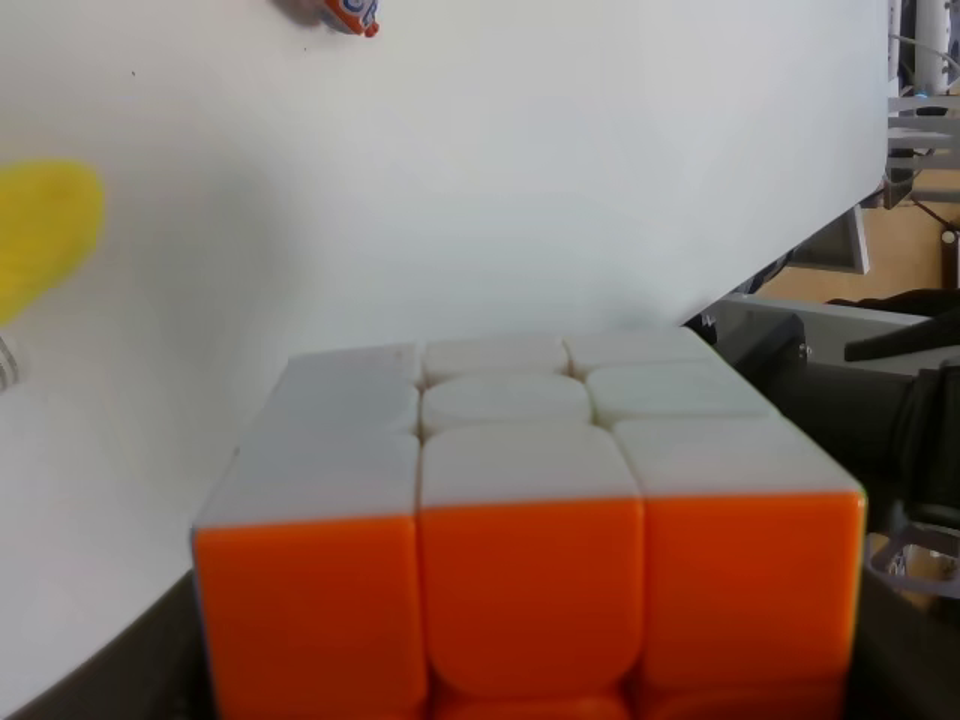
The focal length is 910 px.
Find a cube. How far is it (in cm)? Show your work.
Location: (531, 509)
Edge pixels: (422, 561), (642, 561)
Size in pixels = 642 - 422 = 220 px
Actual size ~ 1.8 cm
Distance from the camera = focal length * actual size / size in pixels = 910 * 1.8 / 220 = 7.4 cm
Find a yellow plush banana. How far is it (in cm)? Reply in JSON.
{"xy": [51, 201], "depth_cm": 27.1}
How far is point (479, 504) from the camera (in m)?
0.072
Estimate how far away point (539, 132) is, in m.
0.461
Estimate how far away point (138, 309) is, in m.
0.329
